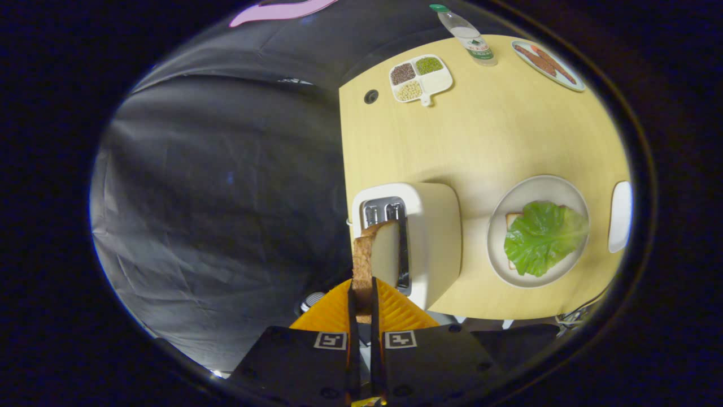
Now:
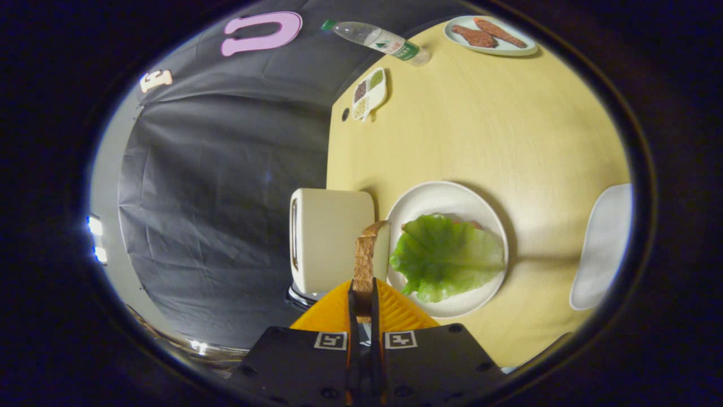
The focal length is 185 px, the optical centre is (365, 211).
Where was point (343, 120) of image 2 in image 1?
[368, 102]
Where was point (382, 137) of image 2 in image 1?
[452, 124]
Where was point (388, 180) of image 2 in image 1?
[471, 171]
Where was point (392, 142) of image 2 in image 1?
[469, 131]
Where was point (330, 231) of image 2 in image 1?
[446, 237]
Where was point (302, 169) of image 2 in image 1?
[297, 159]
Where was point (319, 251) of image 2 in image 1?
[442, 264]
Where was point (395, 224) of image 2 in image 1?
[498, 218]
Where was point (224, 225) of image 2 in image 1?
[207, 243]
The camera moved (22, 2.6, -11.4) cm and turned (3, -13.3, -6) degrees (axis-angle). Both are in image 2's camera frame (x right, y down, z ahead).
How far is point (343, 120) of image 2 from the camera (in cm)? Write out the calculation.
Match in image 1: (368, 102)
Lens distortion: too large to triangulate
Depth by eye ≈ 55.6 cm
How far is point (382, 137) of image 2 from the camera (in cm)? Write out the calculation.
Match in image 1: (452, 124)
Lens distortion: too large to triangulate
Depth by eye ≈ 37.5 cm
